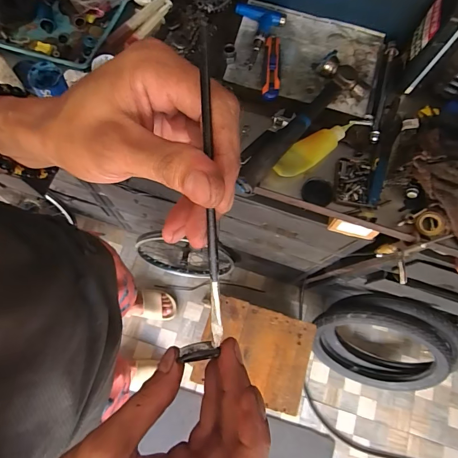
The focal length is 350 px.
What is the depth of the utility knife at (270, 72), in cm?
69.7
